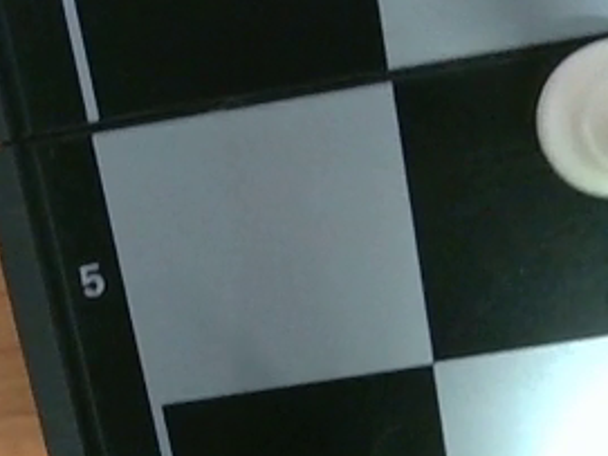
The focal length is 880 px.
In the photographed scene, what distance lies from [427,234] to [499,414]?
0.02 metres

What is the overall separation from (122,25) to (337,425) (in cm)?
5.0

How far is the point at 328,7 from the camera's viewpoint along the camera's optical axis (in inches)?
3.63

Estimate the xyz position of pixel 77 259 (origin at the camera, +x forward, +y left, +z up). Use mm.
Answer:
(98, 25, -4)

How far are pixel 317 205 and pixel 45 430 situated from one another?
42 millimetres

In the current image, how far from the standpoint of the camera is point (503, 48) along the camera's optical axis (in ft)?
0.30

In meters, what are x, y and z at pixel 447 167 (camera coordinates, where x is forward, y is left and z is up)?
(0.095, -0.015, 0.006)

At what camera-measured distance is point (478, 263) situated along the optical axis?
0.318 feet

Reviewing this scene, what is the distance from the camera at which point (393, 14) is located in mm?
92

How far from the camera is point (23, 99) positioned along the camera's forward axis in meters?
0.10

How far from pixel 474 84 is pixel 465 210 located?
1.3 centimetres

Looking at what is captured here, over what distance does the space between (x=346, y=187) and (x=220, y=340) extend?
0.074 ft

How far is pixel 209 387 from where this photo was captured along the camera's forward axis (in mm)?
100

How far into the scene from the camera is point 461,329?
9.8 centimetres

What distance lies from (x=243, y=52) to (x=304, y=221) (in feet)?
0.06

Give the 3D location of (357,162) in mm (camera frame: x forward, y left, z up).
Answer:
(95, -6, 7)

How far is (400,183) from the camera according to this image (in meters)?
0.10

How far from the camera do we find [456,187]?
0.10m
